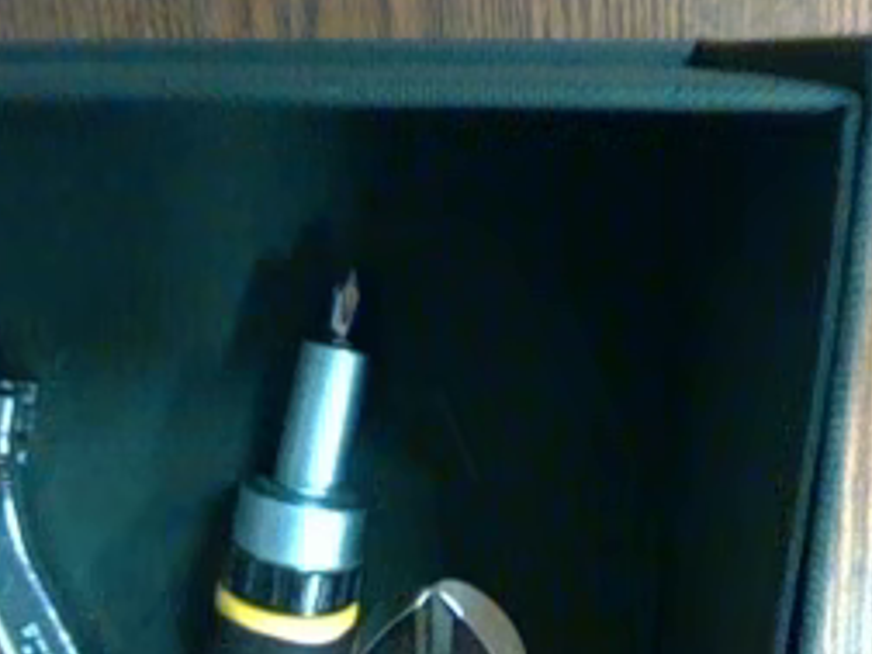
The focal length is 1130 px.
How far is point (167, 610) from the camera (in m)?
0.209
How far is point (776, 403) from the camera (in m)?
0.127
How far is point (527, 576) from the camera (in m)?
0.205
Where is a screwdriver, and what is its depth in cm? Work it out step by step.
Location: (285, 596)
Edges: (224, 572), (358, 589)
Apparent span = sqrt((358 - 224)**2 + (589 - 572)**2) = 135 px
Actual span ~ 2.2 cm
Distance from the camera = focal length * actual span / apparent span = 1130 * 2.2 / 135 = 18.4 cm
